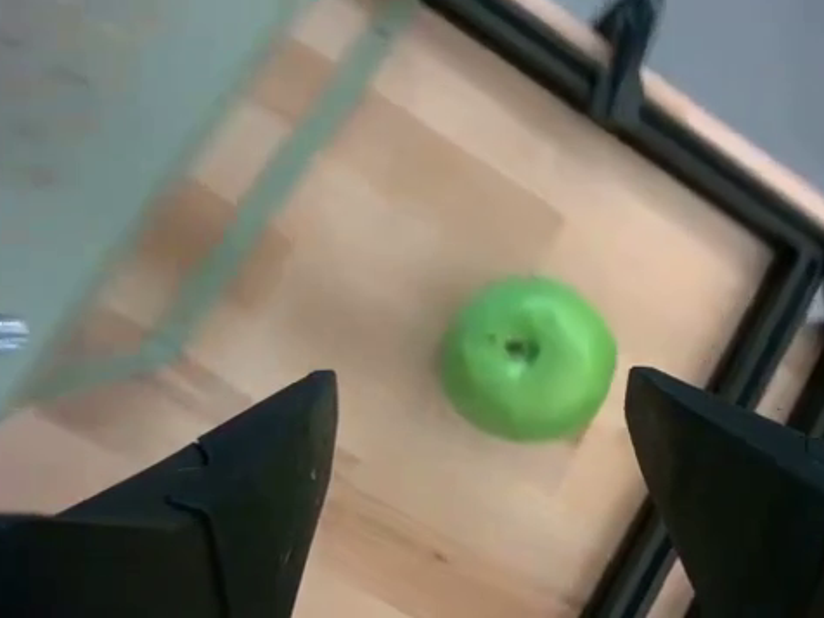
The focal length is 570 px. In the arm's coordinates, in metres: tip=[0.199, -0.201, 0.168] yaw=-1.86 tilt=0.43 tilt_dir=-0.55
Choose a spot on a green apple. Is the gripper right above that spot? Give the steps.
Green apple: pixel (527, 357)
Going straight down, the gripper lands at: (421, 355)
Gap right in the picture ≈ 0.037 m
Gap up in the picture ≈ 0.003 m
Picture right, in the arm's axes = (cos(yaw), sin(yaw)) = (cos(-1.86), sin(-1.86)) = (-0.285, -0.958)
Picture up, in the arm's axes = (-sin(yaw), cos(yaw)) = (0.958, -0.285)
Move = gap right × picture right + gap up × picture up = 0.037 × (-0.285, -0.958) + 0.003 × (0.958, -0.285) = (-0.008, -0.036) m
Target = tip + move = (0.199, -0.201) + (-0.008, -0.036) = (0.191, -0.237) m
Length of the move = √((-0.008)² + (-0.036)²) = 0.037 m
Lined up (within 0.02 m)? 0.037 ≥ 0.02, so no
